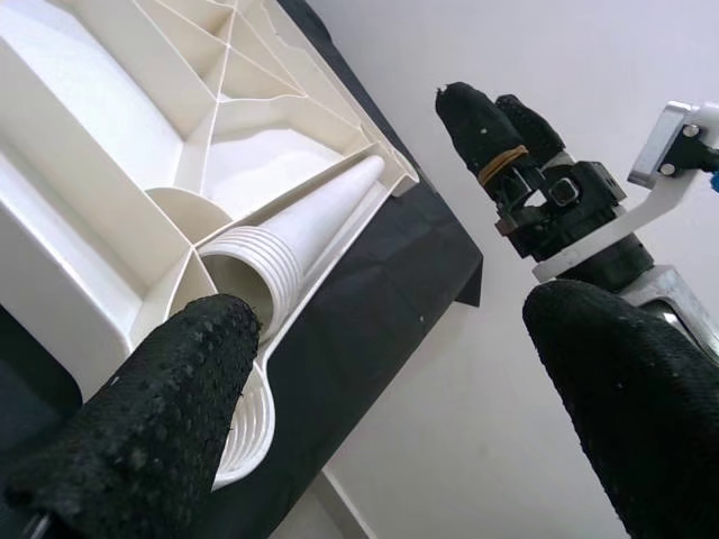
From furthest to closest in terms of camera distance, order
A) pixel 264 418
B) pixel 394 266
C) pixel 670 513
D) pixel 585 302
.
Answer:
pixel 394 266
pixel 264 418
pixel 585 302
pixel 670 513

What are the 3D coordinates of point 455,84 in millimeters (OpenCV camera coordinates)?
(53, -106, 264)

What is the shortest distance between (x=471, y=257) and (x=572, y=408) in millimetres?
629

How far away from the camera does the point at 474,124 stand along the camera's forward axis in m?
0.257

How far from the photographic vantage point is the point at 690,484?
61 mm

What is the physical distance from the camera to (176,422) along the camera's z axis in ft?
0.214

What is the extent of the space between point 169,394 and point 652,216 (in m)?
0.229

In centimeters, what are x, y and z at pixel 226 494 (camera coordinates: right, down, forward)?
(-5.8, 9.6, 19.2)

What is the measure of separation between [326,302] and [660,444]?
273 millimetres

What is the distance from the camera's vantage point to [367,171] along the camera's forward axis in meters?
0.479

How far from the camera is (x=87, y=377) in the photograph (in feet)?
0.561

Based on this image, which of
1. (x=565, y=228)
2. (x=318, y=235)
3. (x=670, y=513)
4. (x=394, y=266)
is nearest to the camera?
(x=670, y=513)

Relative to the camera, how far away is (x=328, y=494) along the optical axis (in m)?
1.011

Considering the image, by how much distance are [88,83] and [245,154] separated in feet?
0.362

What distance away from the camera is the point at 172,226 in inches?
7.79

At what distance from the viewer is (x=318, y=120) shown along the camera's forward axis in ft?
1.564

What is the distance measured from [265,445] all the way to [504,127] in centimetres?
20.0

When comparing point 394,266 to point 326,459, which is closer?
point 326,459

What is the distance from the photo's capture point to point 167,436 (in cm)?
6.3

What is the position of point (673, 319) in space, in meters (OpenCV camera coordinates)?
(0.148, 0.025, 0.217)

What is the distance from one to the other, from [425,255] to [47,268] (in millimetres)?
437

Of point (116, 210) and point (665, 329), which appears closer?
point (665, 329)

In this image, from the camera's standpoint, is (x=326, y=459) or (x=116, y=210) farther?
(x=326, y=459)
